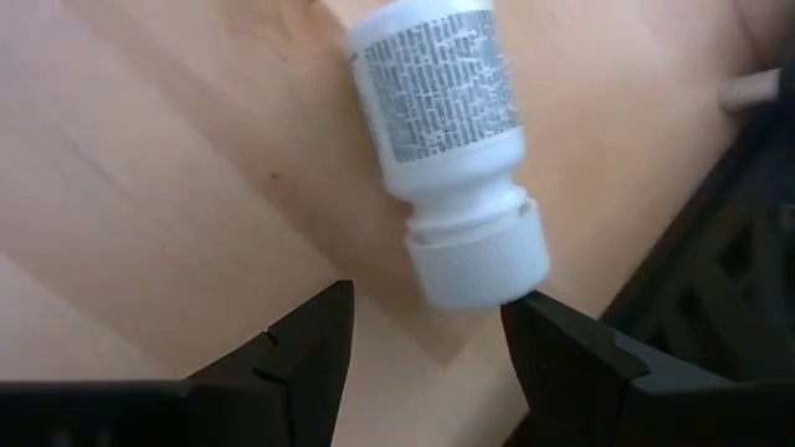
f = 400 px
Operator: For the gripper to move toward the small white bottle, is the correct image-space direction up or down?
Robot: up
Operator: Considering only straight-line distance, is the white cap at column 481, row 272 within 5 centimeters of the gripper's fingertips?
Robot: yes
